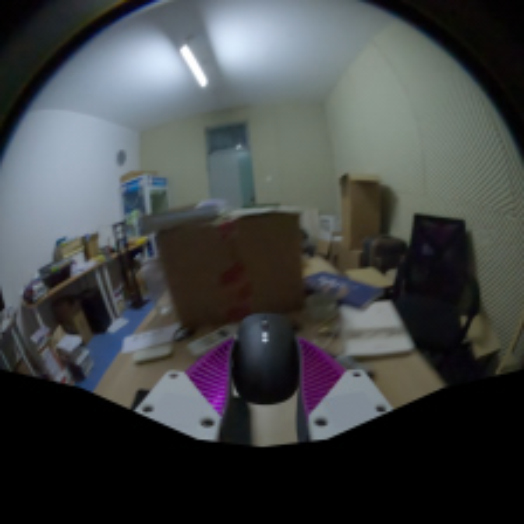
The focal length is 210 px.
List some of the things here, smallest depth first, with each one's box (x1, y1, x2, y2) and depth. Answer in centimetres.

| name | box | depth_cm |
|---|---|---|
| wooden desk | [94, 311, 444, 447] | 28.8 |
| white book | [339, 299, 414, 356] | 44.9 |
| white paper | [122, 323, 180, 353] | 51.8 |
| brown cardboard box | [157, 213, 304, 328] | 55.4 |
| blue book | [304, 274, 384, 309] | 65.1 |
| wooden desk | [21, 260, 119, 328] | 184.0 |
| brown cardboard box | [84, 234, 98, 260] | 185.4 |
| brown cardboard box | [339, 173, 381, 250] | 186.8 |
| brown cardboard box | [328, 236, 363, 271] | 233.1 |

